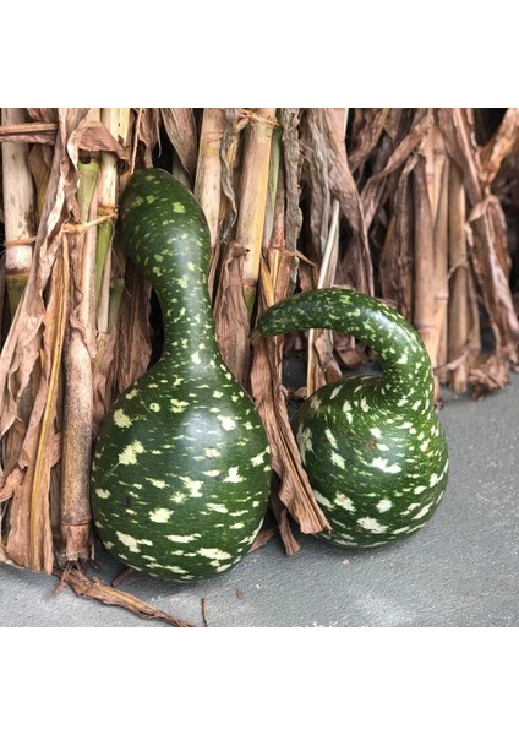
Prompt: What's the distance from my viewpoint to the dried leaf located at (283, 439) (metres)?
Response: 1.057 metres

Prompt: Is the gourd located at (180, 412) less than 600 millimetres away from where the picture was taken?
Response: no

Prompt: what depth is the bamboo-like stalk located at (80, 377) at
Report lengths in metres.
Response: 1.015 metres

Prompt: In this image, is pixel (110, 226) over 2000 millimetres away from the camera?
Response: no

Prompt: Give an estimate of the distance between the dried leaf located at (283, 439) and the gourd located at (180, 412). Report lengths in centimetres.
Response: 11.4 centimetres

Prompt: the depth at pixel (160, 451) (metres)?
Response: 0.969 metres

